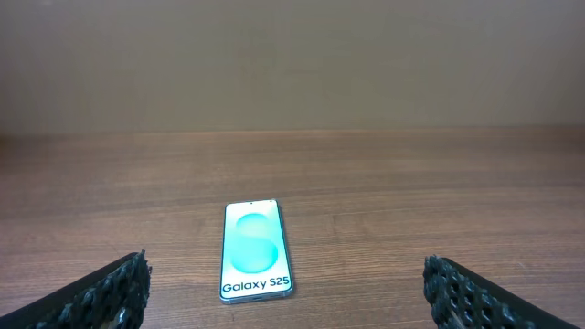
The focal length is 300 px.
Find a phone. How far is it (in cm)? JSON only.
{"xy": [257, 278], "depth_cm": 28.8}
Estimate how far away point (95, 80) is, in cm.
55.3
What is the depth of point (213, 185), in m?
0.443
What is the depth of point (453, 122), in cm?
65.0
